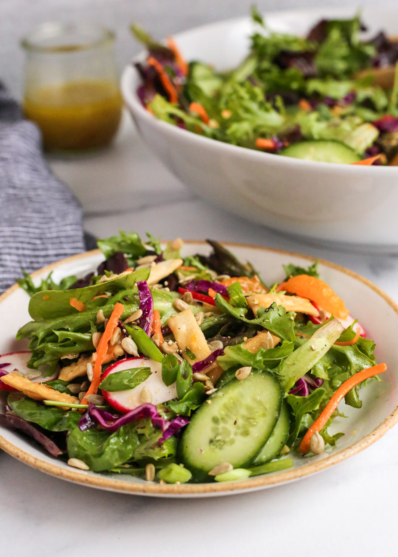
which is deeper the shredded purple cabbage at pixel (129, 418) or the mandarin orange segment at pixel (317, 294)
The mandarin orange segment is further away.
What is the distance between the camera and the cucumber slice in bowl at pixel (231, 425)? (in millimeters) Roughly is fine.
Maybe 426 mm.
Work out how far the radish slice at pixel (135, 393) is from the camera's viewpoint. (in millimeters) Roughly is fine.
It's roughly 442 mm from the lens.
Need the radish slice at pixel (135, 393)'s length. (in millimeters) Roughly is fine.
It's about 36 mm long.
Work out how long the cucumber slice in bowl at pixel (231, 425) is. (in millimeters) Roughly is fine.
I'd say 60 mm.
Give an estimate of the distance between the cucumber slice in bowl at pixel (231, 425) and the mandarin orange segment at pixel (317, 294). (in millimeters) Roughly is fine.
Just about 117 mm.
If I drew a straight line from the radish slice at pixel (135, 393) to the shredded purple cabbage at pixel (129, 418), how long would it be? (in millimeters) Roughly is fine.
The distance is about 16 mm.
